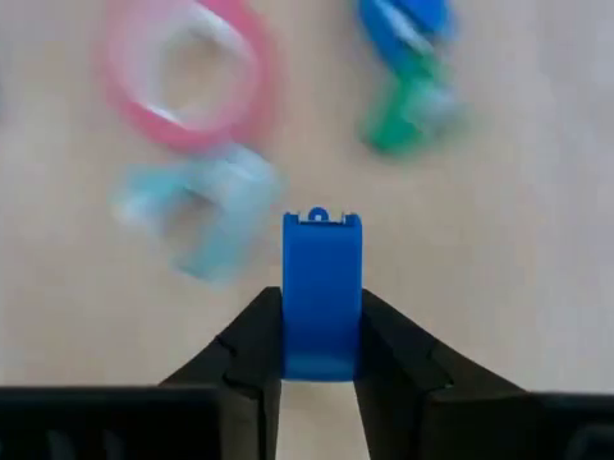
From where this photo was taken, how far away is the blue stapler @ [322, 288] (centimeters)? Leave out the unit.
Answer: 9.0
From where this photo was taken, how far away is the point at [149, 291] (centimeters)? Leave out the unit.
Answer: 18.3
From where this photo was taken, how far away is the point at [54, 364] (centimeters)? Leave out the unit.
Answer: 18.3
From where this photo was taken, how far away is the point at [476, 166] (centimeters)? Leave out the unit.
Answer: 18.4
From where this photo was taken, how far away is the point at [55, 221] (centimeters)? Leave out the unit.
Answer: 18.1
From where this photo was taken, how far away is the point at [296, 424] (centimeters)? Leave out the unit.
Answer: 18.6
